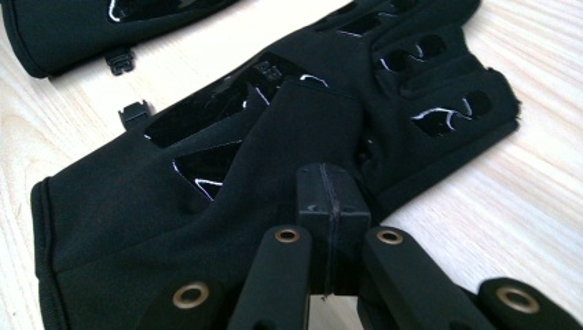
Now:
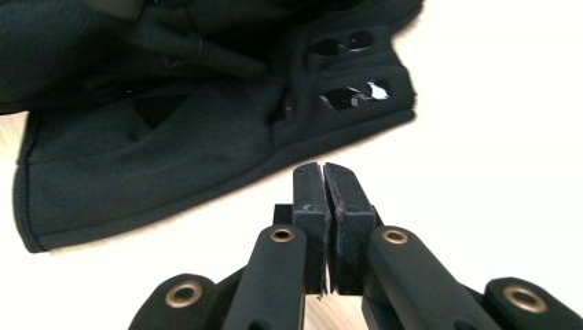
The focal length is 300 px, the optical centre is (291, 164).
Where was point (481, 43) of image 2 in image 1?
out of view
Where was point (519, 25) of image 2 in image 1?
out of view
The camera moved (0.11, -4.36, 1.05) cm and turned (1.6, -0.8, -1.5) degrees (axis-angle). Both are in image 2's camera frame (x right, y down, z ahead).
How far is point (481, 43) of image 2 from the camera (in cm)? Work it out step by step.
Match in image 1: out of view, so can't triangulate
Depth by eye ≈ 15.6 cm
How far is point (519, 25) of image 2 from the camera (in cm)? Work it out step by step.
Match in image 1: out of view, so can't triangulate
Depth by eye ≈ 15.9 cm
